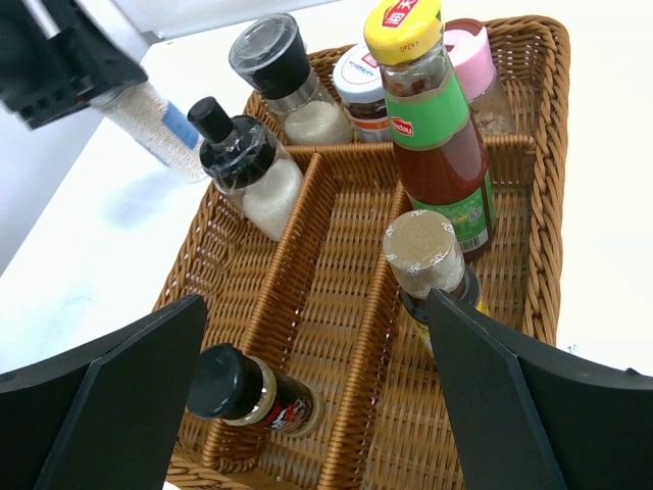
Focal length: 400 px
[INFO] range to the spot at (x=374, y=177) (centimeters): 35.6
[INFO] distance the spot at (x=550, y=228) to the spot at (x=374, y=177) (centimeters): 16.0
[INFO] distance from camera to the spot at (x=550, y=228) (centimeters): 23.4
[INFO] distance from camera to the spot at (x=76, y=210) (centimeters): 58.7
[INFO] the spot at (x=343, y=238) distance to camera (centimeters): 36.1
